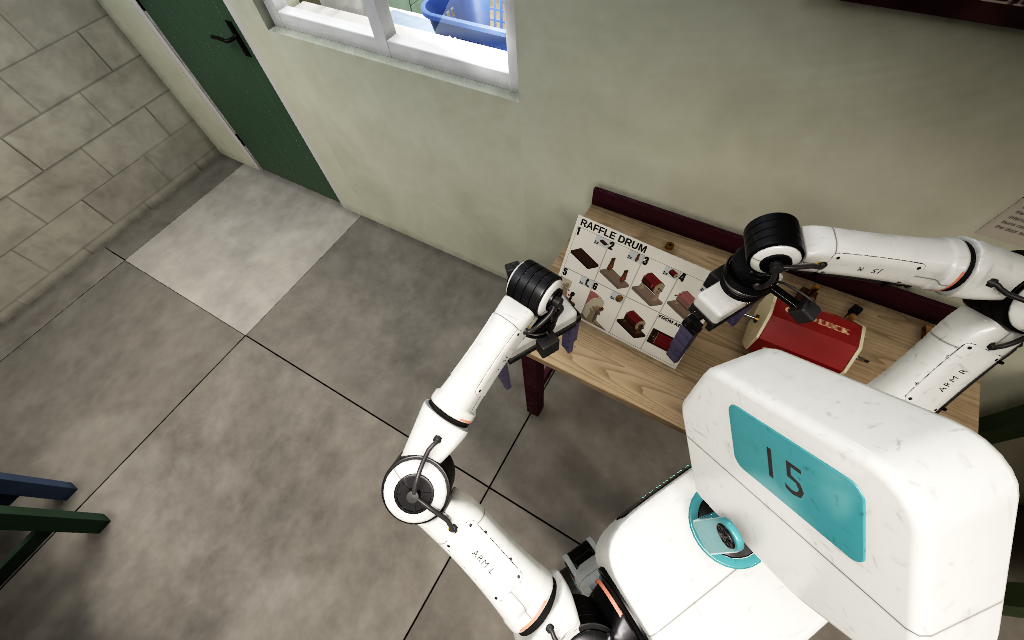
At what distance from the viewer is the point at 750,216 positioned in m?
1.237

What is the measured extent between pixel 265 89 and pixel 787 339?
8.375 ft

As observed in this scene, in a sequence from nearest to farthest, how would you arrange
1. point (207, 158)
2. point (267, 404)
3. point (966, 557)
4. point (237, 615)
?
point (966, 557)
point (237, 615)
point (267, 404)
point (207, 158)

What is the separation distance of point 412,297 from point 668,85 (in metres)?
1.662

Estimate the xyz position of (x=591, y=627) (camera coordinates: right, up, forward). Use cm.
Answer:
(10.2, -39.3, 52.1)

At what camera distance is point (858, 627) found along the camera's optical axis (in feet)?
1.005

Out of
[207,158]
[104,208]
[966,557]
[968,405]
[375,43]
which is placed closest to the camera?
[966,557]

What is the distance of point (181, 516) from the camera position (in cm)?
182.0

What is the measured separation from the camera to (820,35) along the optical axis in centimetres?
83.4

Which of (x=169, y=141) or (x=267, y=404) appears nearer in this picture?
(x=267, y=404)

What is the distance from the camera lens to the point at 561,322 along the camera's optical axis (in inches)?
24.95

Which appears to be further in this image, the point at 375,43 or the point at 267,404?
the point at 267,404

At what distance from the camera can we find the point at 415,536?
171.9cm

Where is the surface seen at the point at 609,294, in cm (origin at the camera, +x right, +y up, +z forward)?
(28.1, 7.4, 117.6)

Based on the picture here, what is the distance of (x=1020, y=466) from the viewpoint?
147.3 cm

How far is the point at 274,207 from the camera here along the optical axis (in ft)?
9.043

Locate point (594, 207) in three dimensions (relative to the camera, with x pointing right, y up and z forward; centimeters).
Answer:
(30.2, 41.2, 149.3)

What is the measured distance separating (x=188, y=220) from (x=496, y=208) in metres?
2.297

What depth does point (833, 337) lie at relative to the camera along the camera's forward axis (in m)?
1.009

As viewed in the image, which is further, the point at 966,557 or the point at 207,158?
the point at 207,158

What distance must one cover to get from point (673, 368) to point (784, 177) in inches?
23.27

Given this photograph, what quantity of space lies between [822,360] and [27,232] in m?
3.863

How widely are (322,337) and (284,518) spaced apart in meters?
0.892
